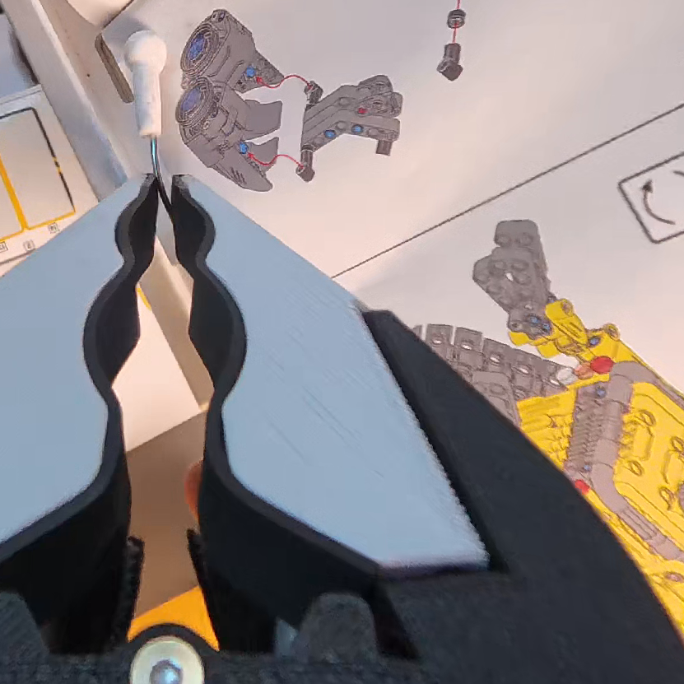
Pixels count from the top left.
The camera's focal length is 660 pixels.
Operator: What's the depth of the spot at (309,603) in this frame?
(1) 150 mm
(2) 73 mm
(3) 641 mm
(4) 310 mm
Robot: 2
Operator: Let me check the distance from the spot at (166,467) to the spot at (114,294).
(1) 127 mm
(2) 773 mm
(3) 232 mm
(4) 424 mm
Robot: 3
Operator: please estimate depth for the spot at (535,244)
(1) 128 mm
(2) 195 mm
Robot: 1
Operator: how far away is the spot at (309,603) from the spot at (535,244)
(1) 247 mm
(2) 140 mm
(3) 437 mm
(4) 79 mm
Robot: 4
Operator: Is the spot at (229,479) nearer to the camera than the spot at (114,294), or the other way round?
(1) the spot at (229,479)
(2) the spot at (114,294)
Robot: 1
